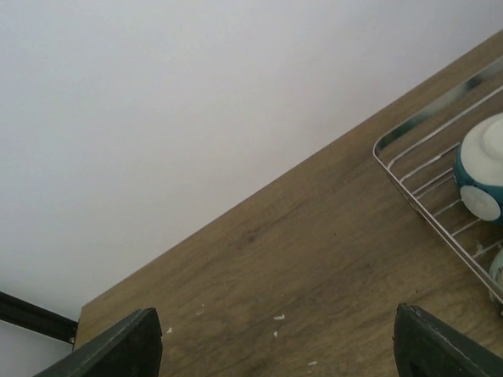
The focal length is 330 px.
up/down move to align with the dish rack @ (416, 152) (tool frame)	5.1 centimetres down.
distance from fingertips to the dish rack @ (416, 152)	42.0 centimetres.
